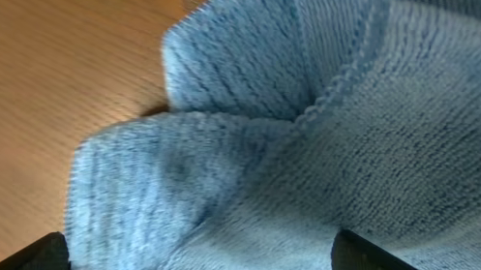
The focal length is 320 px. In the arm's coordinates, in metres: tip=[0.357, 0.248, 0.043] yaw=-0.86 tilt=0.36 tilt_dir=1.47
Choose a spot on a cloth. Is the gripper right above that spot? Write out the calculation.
Cloth: pixel (332, 132)
Going straight down, the gripper lands at: (214, 217)
Offset right in the picture: about 0.041 m
Offset up in the picture: about 0.036 m
Picture right, in the arm's axes = (cos(yaw), sin(yaw)) = (cos(-0.86), sin(-0.86)) = (0.652, -0.758)
Picture up, in the arm's axes = (-sin(yaw), cos(yaw)) = (0.758, 0.652)
Move = offset right * picture right + offset up * picture up = 0.041 * (0.652, -0.758) + 0.036 * (0.758, 0.652) = (0.054, -0.008) m
Target = tip + move = (0.357, 0.248) + (0.054, -0.008) = (0.411, 0.240) m
Length of the move = sqrt(0.054^2 + (-0.008)^2) = 0.055 m
Lined up (within 0.02 m)? 0.055 >= 0.02, so no
